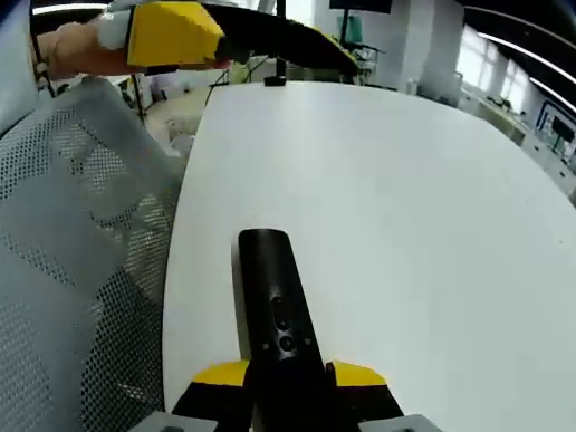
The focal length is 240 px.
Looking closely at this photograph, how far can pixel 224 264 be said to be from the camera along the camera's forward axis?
167 mm

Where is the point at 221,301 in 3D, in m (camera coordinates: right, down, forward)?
(-0.044, 0.056, 0.145)

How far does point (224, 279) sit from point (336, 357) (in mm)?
92

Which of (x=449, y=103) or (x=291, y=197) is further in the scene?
(x=449, y=103)

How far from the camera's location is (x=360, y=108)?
1.489 feet

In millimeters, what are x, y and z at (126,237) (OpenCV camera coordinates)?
(-142, 14, 173)

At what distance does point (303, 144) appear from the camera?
30.5 cm

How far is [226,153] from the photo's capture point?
286 millimetres

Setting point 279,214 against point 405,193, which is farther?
point 405,193

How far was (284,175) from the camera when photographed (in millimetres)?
250

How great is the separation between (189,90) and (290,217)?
393.4 centimetres

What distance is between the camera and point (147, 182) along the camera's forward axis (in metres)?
0.214

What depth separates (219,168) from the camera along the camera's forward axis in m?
0.260

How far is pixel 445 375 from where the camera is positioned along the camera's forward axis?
104 mm

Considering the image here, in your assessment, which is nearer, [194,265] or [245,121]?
[194,265]

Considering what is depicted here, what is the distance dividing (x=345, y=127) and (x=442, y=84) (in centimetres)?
230.2

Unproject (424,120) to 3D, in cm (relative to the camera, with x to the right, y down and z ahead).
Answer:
(32.7, -24.5, 47.1)

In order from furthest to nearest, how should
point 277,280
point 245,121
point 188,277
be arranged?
1. point 245,121
2. point 188,277
3. point 277,280

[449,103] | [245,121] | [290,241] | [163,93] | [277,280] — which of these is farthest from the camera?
[163,93]

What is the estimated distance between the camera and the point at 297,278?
0.143 metres

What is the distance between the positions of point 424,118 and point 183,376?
64.4 cm

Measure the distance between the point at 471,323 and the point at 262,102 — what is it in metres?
0.495

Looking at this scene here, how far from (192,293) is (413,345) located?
156mm
